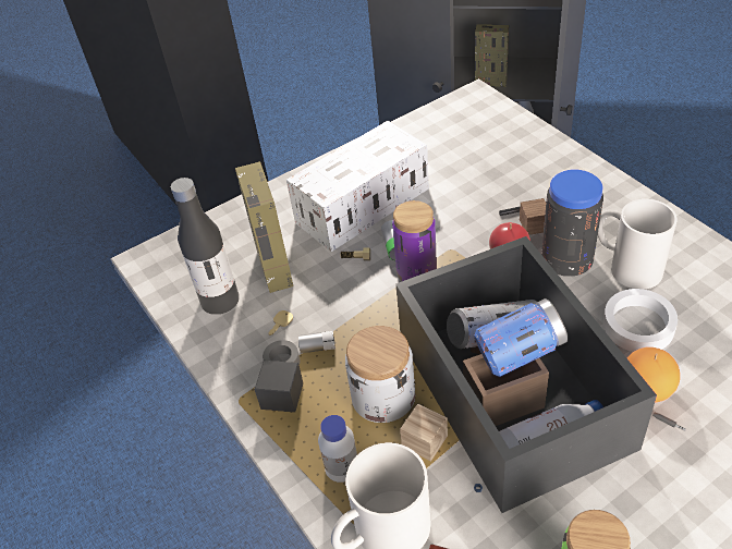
Input: If I'm looking through this camera, how far away is the box at (265, 226)? [feet] Number only.
Output: 3.8
Input: Determine whether the jar at (521, 337) or the surface at (143, 105) is closer to the camera.
Output: jar at (521, 337)
Input: From this vantage point, how far off is the bottle at (204, 252)? [feet] Number only.
Output: 3.8
Input: The mug at (637, 248) is how far from the jar at (521, 337)? [feet] Number only.
Output: 0.9
Input: I want to know how far the surface at (282, 289) is from the camera. [feet] Number only.
Output: 4.2
